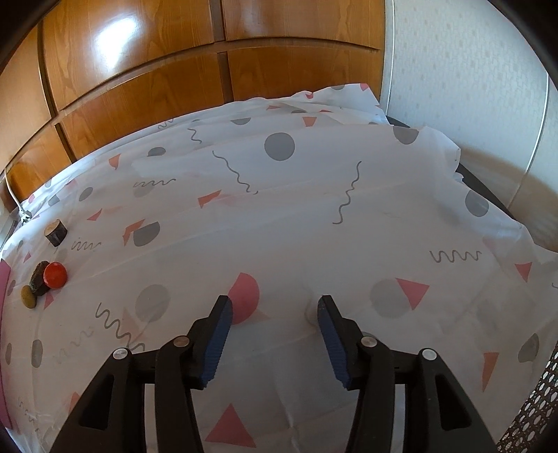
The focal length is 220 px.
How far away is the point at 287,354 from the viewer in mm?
107

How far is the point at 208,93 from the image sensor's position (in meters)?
0.335

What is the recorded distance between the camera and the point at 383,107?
431mm

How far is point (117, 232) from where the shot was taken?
18.2cm

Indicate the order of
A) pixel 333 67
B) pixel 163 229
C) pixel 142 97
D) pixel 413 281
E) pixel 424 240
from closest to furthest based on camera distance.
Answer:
pixel 413 281
pixel 424 240
pixel 163 229
pixel 142 97
pixel 333 67

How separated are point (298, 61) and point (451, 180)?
1.234ft

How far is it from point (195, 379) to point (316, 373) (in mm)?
67

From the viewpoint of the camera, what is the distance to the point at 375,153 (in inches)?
7.34

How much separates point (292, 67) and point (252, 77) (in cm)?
8.7

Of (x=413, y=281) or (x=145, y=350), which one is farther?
(x=413, y=281)

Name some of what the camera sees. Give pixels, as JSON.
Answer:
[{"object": "red tomato", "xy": [55, 275]}, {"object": "yellow-green fruit", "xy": [28, 296]}, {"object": "dark fruit", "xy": [39, 282]}]

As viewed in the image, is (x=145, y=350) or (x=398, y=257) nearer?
(x=145, y=350)

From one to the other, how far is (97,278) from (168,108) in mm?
354

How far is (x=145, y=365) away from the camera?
6.4 cm

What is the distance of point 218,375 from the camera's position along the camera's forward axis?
10.0cm

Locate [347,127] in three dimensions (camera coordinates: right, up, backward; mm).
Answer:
(75, 117, -185)

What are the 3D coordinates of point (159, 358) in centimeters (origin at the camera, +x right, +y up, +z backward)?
(-4.2, -4.3, -6.3)

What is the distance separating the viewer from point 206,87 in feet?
1.062
